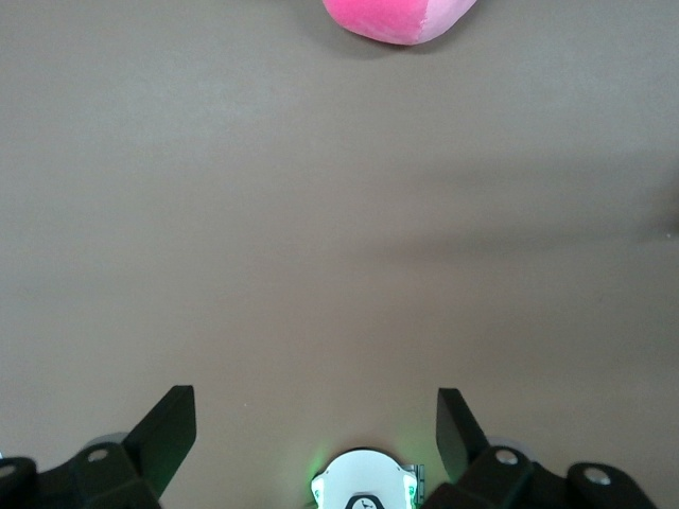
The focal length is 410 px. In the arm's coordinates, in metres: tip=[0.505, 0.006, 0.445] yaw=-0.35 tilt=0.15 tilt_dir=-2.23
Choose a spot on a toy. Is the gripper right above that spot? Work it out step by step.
Toy: pixel (398, 19)
Going straight down, the gripper lands at: (349, 232)
Gap right in the image ≈ 0.057 m
Gap up in the image ≈ 0.243 m
Image right, in the arm's axes = (cos(yaw), sin(yaw)) = (cos(-0.35), sin(-0.35)) = (0.939, -0.343)
Image up, in the arm's axes = (-sin(yaw), cos(yaw)) = (0.343, 0.939)
Move = gap right · image right + gap up · image up = 0.057 · (0.939, -0.343) + 0.243 · (0.343, 0.939) = (0.137, 0.209) m
Target = tip + move = (0.505, 0.006) + (0.137, 0.209) = (0.642, 0.215) m
Length of the move = √(0.137² + 0.209²) = 0.250 m
Lined up (within 0.02 m)? 0.250 ≥ 0.02, so no
